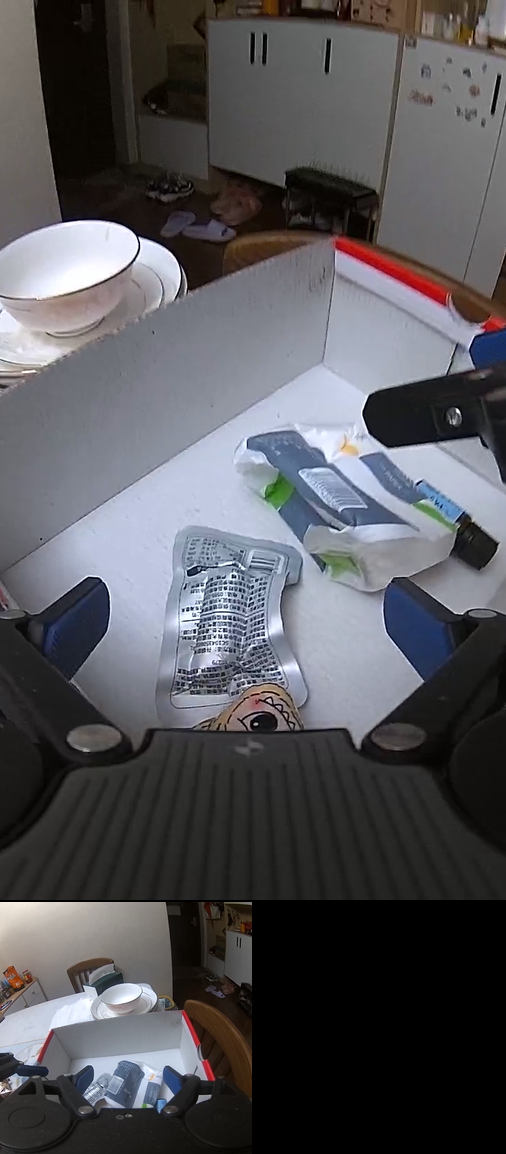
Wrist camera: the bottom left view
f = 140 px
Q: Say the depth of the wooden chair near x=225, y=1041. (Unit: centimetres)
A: approx. 32.3 cm
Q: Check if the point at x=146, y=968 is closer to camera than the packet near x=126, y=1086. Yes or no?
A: no
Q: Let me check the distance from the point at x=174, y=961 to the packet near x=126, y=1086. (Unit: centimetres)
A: approx. 294.9 cm
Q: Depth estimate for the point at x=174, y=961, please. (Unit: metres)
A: approx. 2.591 m
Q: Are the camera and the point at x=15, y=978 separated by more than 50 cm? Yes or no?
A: yes
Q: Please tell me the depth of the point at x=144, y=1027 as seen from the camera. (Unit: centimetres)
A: approx. 28.7 cm
